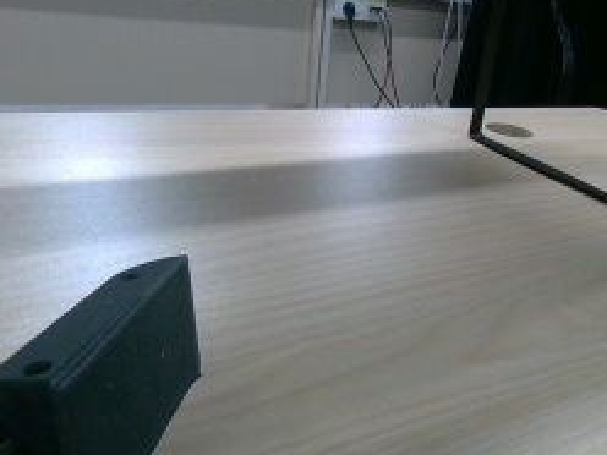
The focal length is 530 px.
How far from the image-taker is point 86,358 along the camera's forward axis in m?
0.07

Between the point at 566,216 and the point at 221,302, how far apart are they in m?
0.26

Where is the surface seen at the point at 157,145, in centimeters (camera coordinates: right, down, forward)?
(-11.1, -6.3, 43.5)

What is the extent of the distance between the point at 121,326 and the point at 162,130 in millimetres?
415

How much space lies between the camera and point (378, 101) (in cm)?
164.3

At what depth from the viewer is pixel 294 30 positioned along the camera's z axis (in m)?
1.46

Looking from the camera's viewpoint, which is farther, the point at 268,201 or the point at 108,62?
the point at 108,62

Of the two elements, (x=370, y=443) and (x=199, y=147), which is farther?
(x=199, y=147)

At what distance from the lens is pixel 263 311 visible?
244 mm

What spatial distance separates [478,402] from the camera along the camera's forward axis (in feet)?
0.65

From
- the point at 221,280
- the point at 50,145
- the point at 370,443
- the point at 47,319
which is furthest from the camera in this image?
the point at 50,145

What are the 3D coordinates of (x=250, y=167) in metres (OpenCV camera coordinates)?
(-0.038, -0.045, 0.409)

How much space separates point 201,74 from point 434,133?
3.338ft

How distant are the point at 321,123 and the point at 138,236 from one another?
0.910ft

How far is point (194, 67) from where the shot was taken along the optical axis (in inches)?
55.81

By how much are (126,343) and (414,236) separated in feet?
0.86

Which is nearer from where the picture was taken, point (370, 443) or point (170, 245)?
point (370, 443)

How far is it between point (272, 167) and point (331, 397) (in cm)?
24.3

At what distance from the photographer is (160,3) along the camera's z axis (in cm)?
133.0

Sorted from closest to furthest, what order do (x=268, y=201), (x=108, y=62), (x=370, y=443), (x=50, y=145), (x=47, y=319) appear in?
1. (x=370, y=443)
2. (x=47, y=319)
3. (x=268, y=201)
4. (x=50, y=145)
5. (x=108, y=62)

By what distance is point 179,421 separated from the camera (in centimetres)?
18.5

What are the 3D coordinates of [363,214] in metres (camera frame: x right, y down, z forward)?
(0.040, -0.009, 0.348)

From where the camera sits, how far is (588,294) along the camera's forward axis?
0.27 m
